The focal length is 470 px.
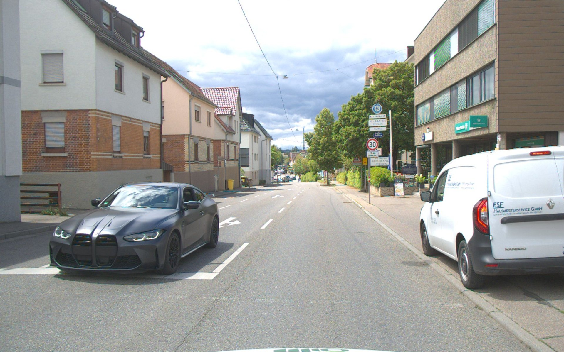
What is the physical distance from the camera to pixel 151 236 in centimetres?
722

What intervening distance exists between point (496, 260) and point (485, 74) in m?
18.7

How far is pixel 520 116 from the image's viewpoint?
793 inches

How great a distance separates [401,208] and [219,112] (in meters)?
34.0

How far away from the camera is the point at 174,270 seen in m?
7.56

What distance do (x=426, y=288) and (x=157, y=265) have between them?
3943mm

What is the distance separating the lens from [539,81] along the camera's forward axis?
2008cm

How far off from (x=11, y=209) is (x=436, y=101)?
994 inches

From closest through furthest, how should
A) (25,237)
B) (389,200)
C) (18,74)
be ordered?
(25,237) < (18,74) < (389,200)

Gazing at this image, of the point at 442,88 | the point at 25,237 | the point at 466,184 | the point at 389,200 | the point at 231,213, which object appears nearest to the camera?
the point at 466,184

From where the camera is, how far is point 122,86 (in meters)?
24.3

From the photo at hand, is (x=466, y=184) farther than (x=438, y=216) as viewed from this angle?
No

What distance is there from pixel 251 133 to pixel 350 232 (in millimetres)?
60931

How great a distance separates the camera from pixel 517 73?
2010 cm

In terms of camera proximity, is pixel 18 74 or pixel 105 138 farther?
pixel 105 138

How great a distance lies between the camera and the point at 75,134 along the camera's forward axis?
21.4m

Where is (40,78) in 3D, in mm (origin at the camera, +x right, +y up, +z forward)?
(-11093, 4094, 21397)

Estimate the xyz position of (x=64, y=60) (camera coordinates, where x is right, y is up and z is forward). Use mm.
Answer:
(-9939, 4804, 21251)

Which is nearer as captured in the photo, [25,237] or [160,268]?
[160,268]

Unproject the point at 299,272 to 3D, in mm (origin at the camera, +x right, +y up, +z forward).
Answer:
(211, -1590, 7942)

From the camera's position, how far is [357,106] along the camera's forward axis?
41.5 metres

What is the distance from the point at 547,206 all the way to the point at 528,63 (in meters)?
16.6

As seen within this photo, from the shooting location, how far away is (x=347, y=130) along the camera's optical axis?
4034 centimetres
